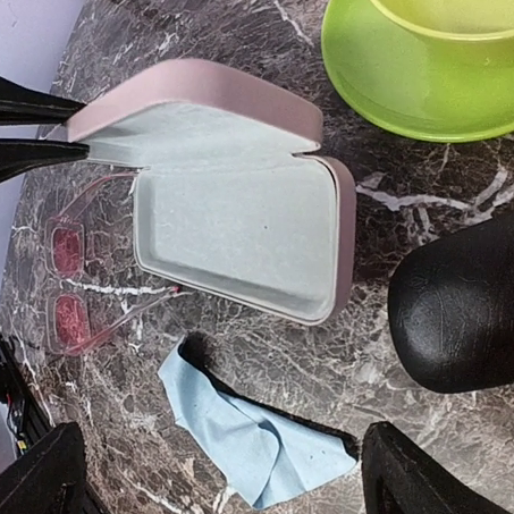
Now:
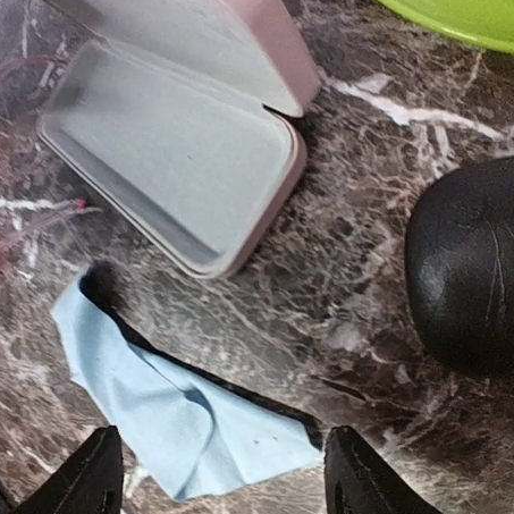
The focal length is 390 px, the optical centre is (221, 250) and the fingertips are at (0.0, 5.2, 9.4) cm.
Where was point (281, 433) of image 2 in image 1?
[327, 448]
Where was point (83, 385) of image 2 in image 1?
[185, 426]
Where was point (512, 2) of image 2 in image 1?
[470, 87]
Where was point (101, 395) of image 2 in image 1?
[198, 432]
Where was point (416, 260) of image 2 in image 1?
[393, 314]
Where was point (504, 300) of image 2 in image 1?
[451, 334]
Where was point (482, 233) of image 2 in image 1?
[430, 291]
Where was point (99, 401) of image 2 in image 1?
[197, 437]
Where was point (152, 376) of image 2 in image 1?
[236, 414]
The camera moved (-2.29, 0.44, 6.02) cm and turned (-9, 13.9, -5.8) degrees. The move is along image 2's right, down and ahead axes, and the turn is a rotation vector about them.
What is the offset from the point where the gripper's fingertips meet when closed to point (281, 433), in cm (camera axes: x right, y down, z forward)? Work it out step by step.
Same point in image 1: (327, 448)
Lens distortion: too large to triangulate
Depth by eye ≈ 13.5 cm
Right of the camera ≈ 2.2 cm
Down from the camera ≈ 6.9 cm
Offset = (right, down, depth) - fingertips = (2.2, 6.9, 13.5) - (0.0, 5.2, 9.4) = (2.2, 1.7, 4.1) cm
Would the fingertips close on that exact spot? no
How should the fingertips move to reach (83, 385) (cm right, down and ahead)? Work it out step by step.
Same point in image 1: (185, 426)
Lens distortion: too large to triangulate
Depth by eye ≈ 18.6 cm
Right of the camera ≈ -7.2 cm
Down from the camera ≈ 7.0 cm
Offset = (right, down, depth) - fingertips = (-7.2, 7.0, 18.6) - (0.0, 5.2, 9.4) = (-7.2, 1.8, 9.2) cm
Would the fingertips close on that exact spot? no
